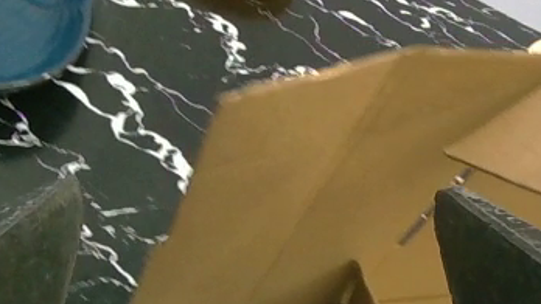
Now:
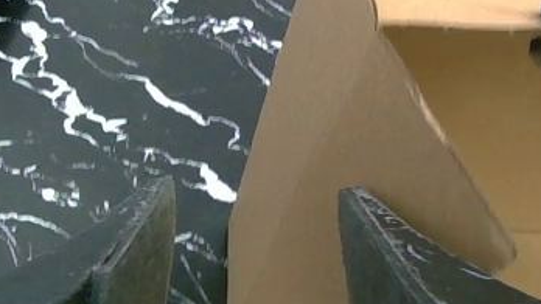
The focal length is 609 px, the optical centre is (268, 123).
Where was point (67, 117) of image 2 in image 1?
[180, 178]
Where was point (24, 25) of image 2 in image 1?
[109, 77]
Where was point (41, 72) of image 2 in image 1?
[141, 129]
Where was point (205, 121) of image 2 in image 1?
hidden
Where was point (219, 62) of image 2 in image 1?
hidden
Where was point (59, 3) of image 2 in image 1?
[136, 51]
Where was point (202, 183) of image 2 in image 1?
hidden
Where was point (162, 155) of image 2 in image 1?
hidden
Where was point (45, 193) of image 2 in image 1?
hidden
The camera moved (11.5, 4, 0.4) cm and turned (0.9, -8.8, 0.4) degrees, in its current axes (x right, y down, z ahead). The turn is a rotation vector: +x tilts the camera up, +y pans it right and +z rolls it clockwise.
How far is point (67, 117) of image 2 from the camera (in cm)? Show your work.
Match in image 1: (180, 178)
Lens distortion: small
With the camera's turn undone = (180, 178) rotated by (-0.9, 8.8, -0.4) degrees = (274, 187)
Shift in x = 274 − 67 = 207 px
Pixels from centre = 274 − 268 = 6 px
Depth = (focal length × move right − pixels from centre × move ahead) ÷ shift = (609 × 11.5 − 6 × 0.4) ÷ 207 = (7003.5 − 2.4) ÷ 207 = 7001.1 ÷ 207 = 33.8 cm
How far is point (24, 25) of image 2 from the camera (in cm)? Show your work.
Match in image 1: (109, 77)
Lens distortion: small
With the camera's turn undone = (109, 77) rotated by (-0.9, 8.8, -0.4) degrees = (206, 89)
Shift in x = 206 − 24 = 182 px
Pixels from centre = 206 − 268 = -62 px
Depth = (focal length × move right − pixels from centre × move ahead) ÷ shift = (609 × 11.5 − (-62) × 0.4) ÷ 182 = (7003.5 − (-24.8)) ÷ 182 = 7028.3 ÷ 182 = 38.6 cm
